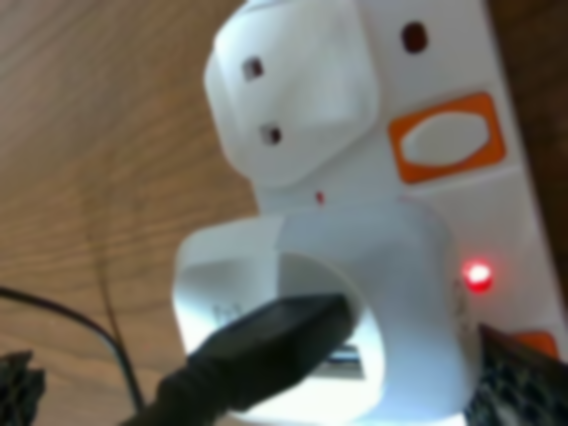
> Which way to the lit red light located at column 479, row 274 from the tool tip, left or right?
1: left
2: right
2
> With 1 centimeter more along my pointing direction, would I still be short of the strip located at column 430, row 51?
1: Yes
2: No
1
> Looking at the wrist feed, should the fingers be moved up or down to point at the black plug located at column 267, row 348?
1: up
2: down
1
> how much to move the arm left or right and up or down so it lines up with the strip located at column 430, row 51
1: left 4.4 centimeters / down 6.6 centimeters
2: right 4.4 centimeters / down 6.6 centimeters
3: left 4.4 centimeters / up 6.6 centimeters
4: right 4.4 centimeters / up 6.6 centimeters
4
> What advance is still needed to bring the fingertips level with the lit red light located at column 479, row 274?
0.9 centimeters
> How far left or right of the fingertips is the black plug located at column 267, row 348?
right 0.6 centimeters
